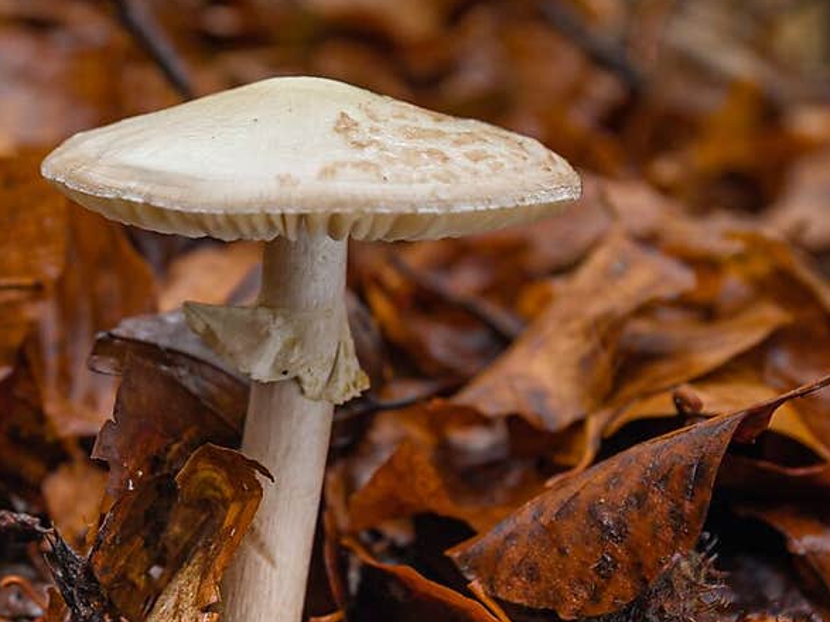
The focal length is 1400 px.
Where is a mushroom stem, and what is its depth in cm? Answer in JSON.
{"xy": [267, 563], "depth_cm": 20.2}
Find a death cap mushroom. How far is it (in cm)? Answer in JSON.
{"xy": [290, 332], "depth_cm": 20.1}
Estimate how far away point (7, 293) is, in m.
0.23
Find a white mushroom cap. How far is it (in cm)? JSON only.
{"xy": [310, 168], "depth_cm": 17.2}
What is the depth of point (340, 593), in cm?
21.5
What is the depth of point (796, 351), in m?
0.26
